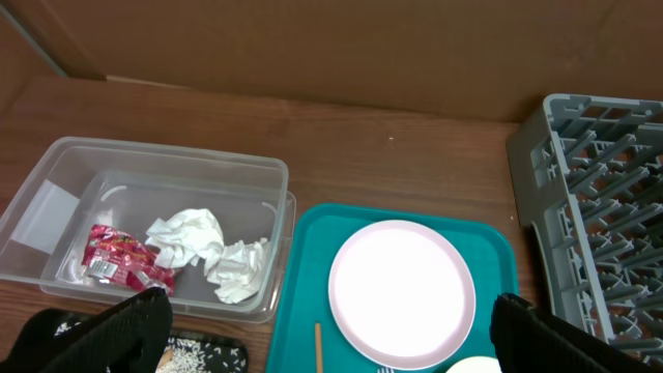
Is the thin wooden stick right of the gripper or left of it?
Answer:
left
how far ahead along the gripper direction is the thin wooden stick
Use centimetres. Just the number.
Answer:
23.1
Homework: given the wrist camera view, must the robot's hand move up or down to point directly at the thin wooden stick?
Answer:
down
